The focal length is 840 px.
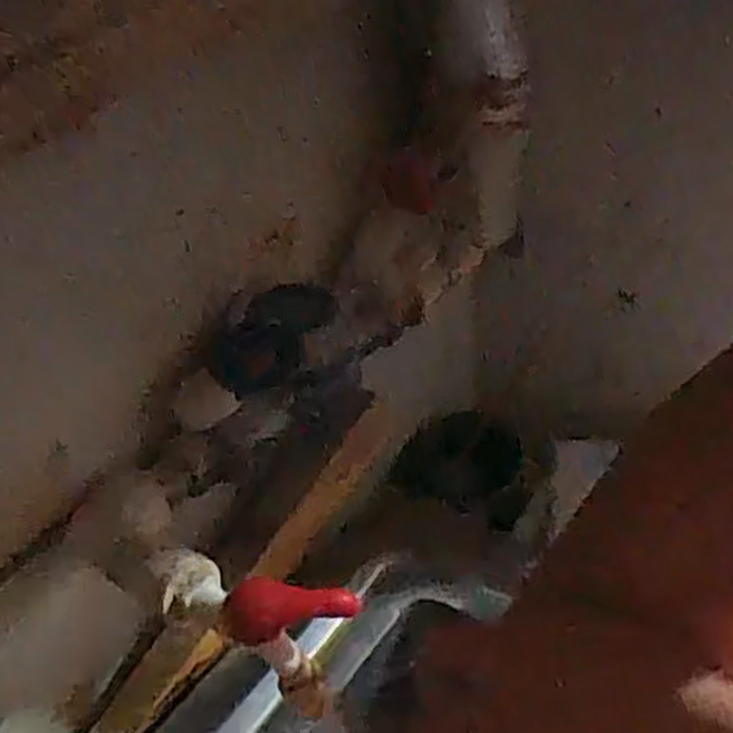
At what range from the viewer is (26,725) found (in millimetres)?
514

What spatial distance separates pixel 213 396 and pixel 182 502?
0.239 ft

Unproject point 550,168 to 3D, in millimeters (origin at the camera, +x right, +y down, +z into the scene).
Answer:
(127, -137, 579)

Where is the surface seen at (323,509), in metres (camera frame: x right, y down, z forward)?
(-0.031, 0.102, 0.603)

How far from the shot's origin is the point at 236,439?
0.55m

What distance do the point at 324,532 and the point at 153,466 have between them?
0.14 meters

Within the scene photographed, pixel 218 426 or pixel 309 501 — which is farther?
pixel 309 501

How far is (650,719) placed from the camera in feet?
1.72

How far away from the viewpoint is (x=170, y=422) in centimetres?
52.8

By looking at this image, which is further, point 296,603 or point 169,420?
point 169,420

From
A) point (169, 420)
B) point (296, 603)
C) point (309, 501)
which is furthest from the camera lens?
point (309, 501)

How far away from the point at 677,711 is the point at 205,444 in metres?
0.34

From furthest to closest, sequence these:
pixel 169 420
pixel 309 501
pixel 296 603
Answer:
pixel 309 501 → pixel 169 420 → pixel 296 603

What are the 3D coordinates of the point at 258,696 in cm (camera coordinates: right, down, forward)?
(-6.7, 20.4, 52.3)

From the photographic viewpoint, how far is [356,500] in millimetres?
614

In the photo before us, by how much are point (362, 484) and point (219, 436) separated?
4.88 inches

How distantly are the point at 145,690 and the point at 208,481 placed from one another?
13.7 centimetres

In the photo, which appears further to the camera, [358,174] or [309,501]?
[309,501]

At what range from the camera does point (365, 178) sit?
539mm

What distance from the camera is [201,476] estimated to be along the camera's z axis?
0.55m

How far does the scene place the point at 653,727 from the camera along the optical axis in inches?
20.76

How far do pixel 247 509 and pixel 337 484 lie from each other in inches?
2.77

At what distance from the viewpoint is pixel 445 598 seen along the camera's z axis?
0.58m
